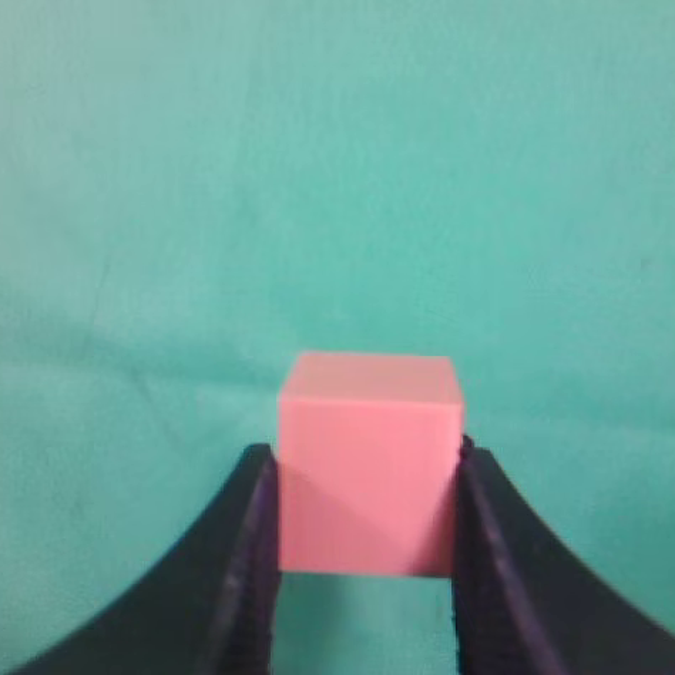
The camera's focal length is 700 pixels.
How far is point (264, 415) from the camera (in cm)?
22.0
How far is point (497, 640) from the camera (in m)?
0.069
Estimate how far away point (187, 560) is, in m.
0.083
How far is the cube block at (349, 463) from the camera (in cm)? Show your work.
True size ≈ 3.0 cm
Opposite edges: (278, 461), (456, 467)
Size in pixels = √((456 − 278)² + (467 − 461)²) = 178 px
Depth = focal length × true size / size in pixels = 700 × 3.0 / 178 = 11.8 cm
